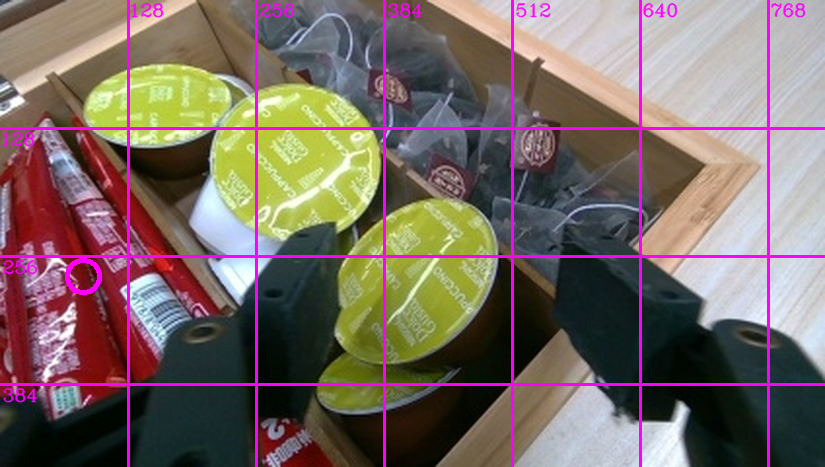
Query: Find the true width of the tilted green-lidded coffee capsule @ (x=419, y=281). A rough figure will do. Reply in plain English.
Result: Looks like 5 cm.
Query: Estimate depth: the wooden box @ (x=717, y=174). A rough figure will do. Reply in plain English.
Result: 13 cm, roughly.
